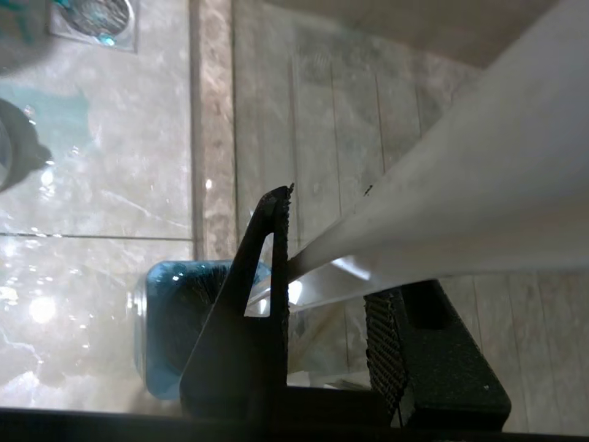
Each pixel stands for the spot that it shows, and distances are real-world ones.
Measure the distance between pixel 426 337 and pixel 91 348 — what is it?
1.374 feet

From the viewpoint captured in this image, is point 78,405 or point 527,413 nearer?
point 78,405

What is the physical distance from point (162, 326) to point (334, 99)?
41.5cm

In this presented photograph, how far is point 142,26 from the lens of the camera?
492 mm

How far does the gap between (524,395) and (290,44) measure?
63.2cm

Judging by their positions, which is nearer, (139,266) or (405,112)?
(139,266)

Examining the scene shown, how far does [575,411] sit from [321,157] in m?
0.586

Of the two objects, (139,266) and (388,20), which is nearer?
(139,266)

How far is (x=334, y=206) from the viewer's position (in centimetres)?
54.0

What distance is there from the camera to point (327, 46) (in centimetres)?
58.8

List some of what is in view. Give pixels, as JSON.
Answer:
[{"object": "toilet brush", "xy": [480, 196]}]

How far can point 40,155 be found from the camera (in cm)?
41.9

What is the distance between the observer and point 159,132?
18.82 inches

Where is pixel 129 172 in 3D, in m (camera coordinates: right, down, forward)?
(-0.194, -0.057, 0.455)

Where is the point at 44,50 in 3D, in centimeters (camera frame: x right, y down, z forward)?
(-28.5, -19.4, 43.8)

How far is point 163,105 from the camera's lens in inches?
19.14

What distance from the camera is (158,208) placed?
45.8 centimetres

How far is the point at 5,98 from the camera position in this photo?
0.414 metres
